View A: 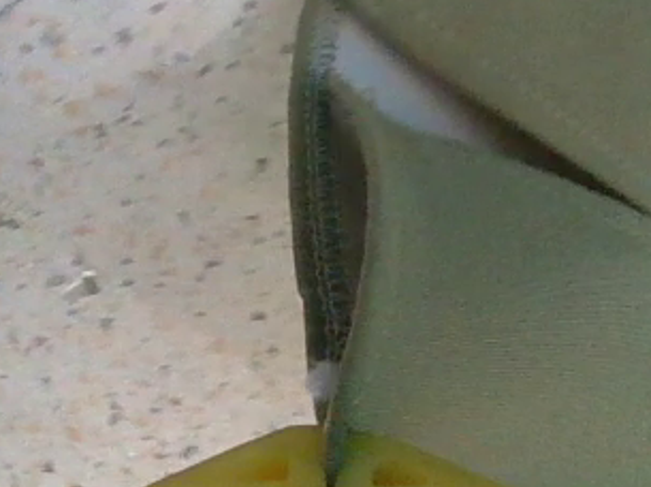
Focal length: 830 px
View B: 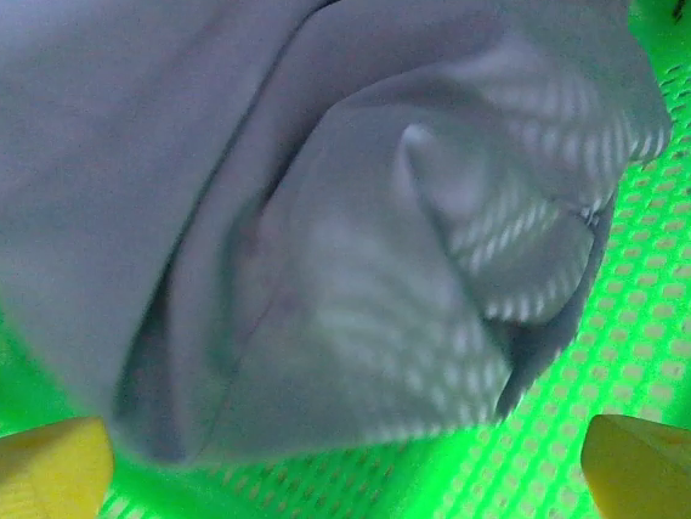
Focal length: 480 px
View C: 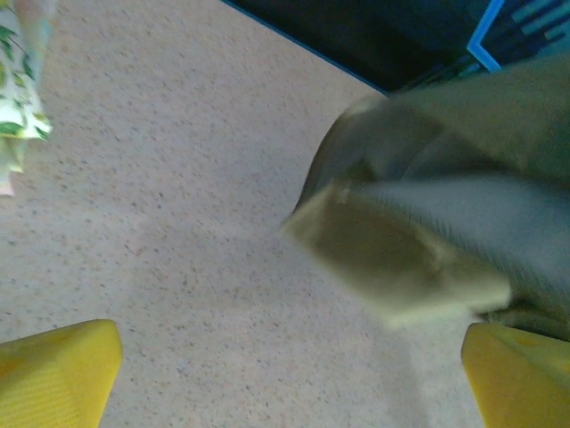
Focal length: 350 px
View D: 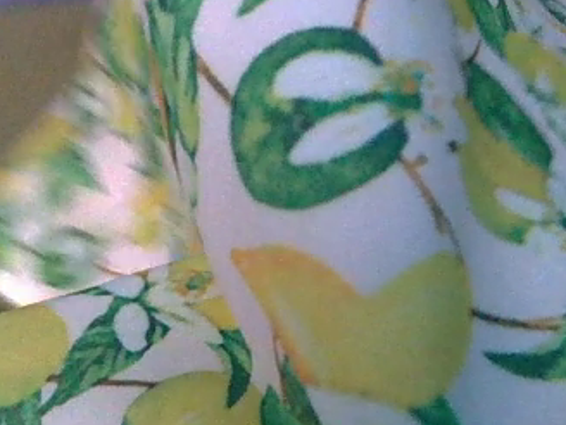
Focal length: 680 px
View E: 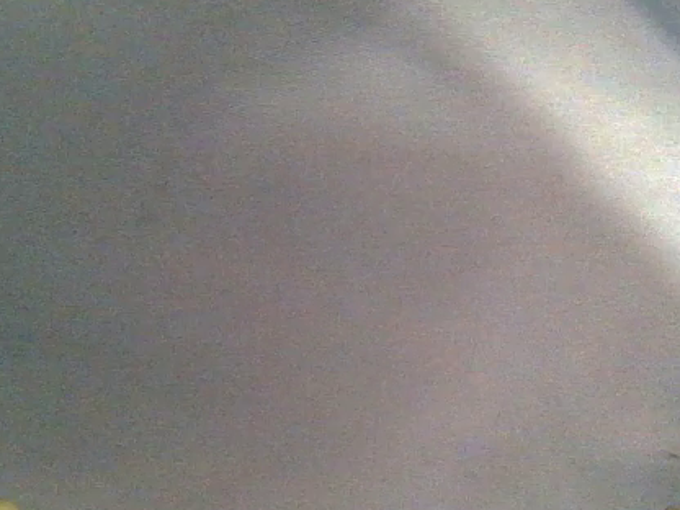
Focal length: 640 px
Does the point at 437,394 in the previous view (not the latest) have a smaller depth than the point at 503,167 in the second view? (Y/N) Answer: Y
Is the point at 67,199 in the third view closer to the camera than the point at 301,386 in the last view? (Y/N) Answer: N
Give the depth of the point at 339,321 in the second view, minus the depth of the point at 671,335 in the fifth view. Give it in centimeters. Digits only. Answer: -7.9
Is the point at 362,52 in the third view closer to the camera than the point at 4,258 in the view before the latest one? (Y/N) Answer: N
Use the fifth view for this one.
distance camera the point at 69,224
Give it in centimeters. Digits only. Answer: 12.6
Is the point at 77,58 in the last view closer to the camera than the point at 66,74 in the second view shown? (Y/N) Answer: Y
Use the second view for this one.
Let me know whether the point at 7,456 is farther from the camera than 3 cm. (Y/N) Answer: Y
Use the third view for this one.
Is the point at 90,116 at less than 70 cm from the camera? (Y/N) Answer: Y
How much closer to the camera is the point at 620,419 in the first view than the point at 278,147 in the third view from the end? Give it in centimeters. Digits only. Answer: 20.3
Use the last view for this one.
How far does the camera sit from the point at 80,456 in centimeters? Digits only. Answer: 13.7
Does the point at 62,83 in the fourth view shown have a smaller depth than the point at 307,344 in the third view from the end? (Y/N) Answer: Y
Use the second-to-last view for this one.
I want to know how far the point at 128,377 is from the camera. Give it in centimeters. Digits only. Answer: 11.3
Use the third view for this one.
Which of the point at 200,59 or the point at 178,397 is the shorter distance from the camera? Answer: point at 178,397
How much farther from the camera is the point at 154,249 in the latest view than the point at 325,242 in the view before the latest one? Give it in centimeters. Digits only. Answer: 6.8
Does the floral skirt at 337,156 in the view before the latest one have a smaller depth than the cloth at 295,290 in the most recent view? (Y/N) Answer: Y
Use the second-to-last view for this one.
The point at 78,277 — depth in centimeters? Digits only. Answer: 20.2
